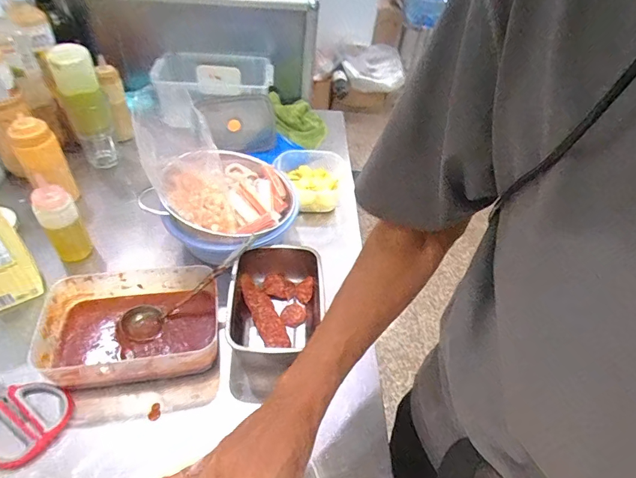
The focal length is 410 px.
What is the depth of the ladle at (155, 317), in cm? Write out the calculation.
Endpoints: (117, 322), (256, 238)
Physical size ≈ 23.2 cm
Size in pixels = sqrt((256 - 117)^2 + (322 - 238)^2) = 162 px
Distance from the camera = focal length * physical size / size in pixels = 410 * 23.2 / 162 = 58.7 cm
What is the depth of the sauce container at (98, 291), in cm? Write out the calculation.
Endpoints: (32, 336), (217, 319)
Physical size ≈ 25.6 cm
Size in pixels = sqrt((217 - 32)^2 + (336 - 319)^2) = 186 px
Distance from the camera = focal length * physical size / size in pixels = 410 * 25.6 / 186 = 56.4 cm
